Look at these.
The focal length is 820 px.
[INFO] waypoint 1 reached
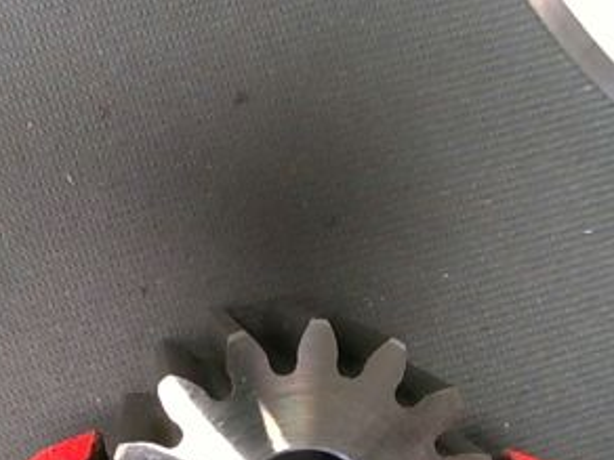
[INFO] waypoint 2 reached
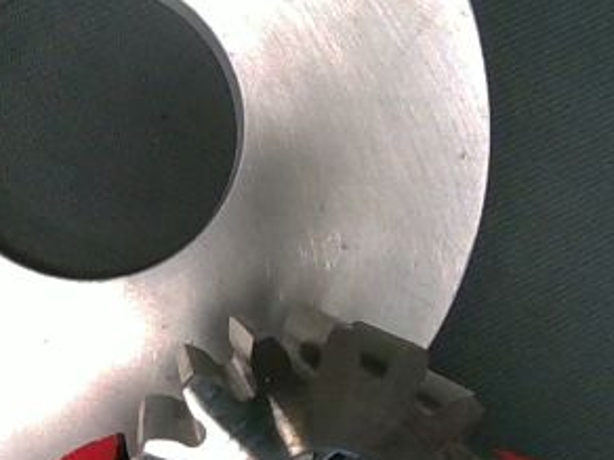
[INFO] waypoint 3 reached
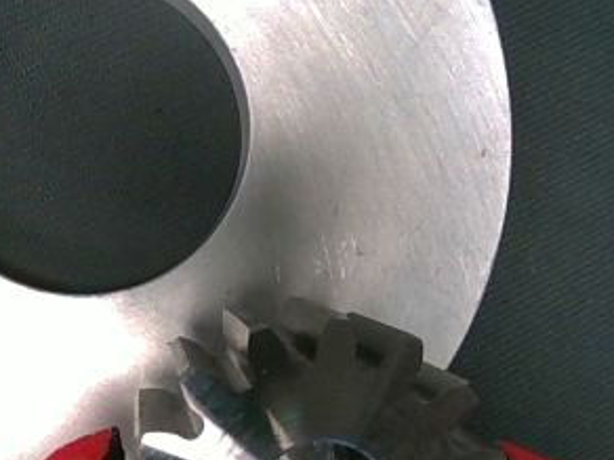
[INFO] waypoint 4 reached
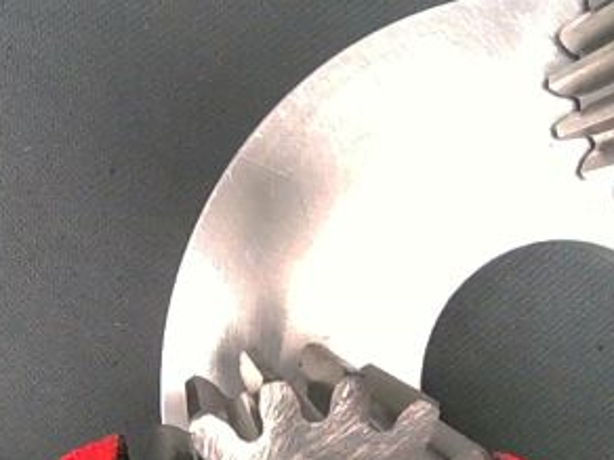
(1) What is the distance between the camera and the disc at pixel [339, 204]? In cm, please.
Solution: 14
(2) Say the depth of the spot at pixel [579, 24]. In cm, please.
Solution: 14
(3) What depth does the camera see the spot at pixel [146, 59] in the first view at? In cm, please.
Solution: 11
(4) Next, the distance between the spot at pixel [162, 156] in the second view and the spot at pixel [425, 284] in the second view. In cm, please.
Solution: 5
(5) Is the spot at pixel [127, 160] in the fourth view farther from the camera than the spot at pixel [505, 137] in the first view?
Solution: Yes
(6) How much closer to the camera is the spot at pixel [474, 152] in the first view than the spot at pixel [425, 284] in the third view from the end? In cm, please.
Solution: 3
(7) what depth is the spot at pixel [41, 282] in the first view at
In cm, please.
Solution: 10
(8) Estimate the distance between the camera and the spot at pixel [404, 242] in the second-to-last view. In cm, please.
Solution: 13
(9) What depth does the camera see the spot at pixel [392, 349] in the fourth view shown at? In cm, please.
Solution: 14
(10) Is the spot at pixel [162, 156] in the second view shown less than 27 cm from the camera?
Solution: Yes
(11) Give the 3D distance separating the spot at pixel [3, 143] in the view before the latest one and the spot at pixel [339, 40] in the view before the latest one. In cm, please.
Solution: 5
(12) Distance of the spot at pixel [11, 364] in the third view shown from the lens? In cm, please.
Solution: 11
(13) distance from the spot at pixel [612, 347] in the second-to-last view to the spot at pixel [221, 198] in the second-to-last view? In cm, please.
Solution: 7
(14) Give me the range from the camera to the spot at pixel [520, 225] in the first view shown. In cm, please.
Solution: 11
